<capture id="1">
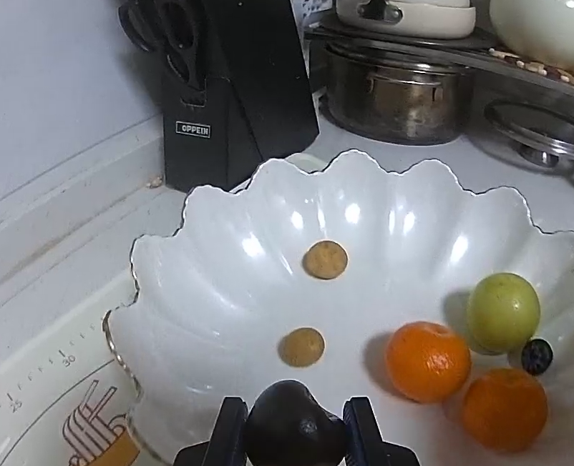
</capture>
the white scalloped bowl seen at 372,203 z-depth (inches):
12.8
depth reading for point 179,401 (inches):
7.7
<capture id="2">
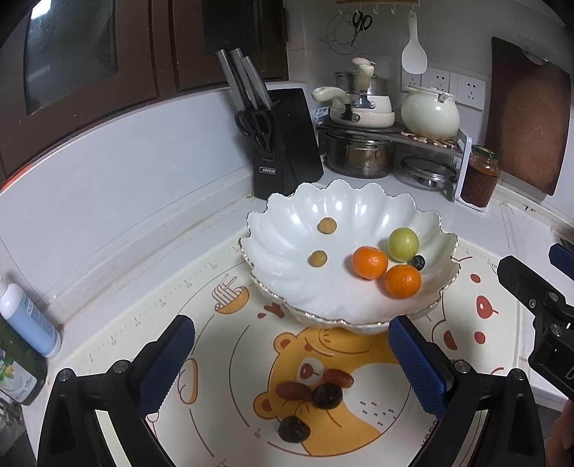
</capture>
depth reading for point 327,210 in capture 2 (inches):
15.6
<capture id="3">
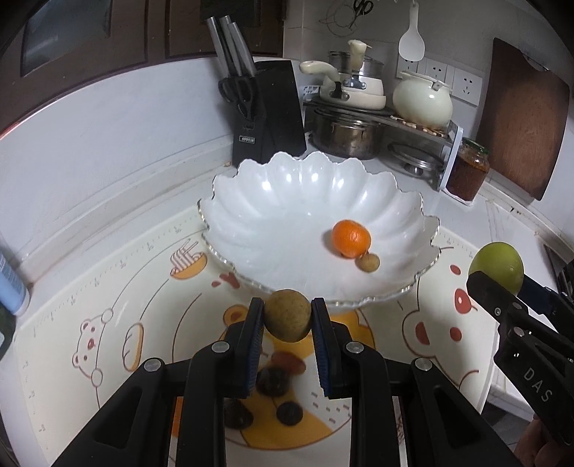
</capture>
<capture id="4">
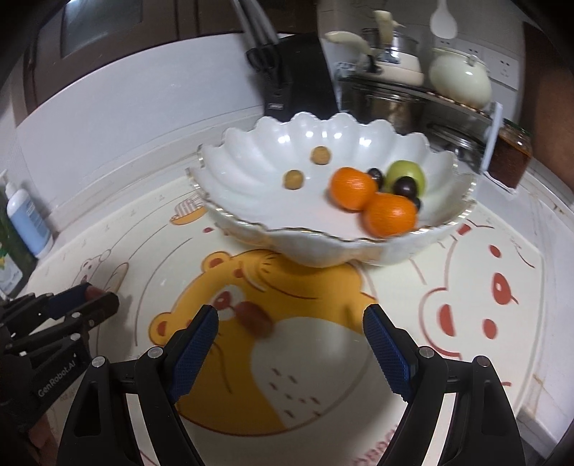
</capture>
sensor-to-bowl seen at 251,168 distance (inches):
10.4
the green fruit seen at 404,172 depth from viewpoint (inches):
7.7
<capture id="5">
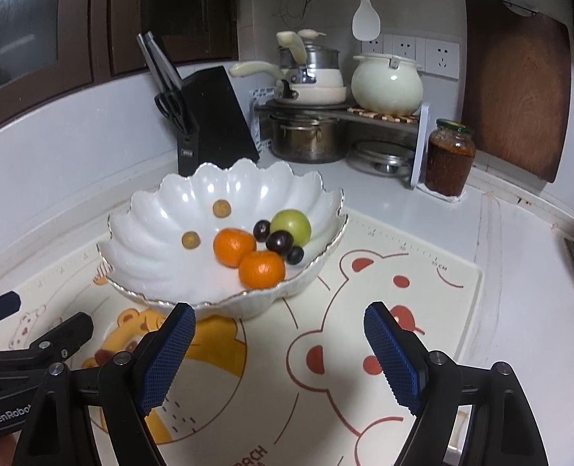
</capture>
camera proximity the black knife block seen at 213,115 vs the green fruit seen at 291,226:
green fruit
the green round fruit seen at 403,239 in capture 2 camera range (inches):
11.6
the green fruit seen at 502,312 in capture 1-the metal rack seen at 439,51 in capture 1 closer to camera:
green fruit
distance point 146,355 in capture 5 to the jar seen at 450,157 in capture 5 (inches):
20.2
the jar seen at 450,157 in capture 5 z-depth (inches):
15.5
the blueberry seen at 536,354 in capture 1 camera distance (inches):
8.7
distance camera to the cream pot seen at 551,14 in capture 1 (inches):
14.8
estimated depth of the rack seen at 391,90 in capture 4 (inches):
14.3
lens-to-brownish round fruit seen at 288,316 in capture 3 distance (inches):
4.1
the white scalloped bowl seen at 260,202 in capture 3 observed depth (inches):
13.1
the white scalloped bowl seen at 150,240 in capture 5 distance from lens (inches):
12.1
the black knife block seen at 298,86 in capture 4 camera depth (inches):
12.9
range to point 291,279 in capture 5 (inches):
7.5
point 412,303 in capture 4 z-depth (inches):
5.8
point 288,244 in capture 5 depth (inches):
10.2
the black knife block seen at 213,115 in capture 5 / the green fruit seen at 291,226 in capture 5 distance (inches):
11.5
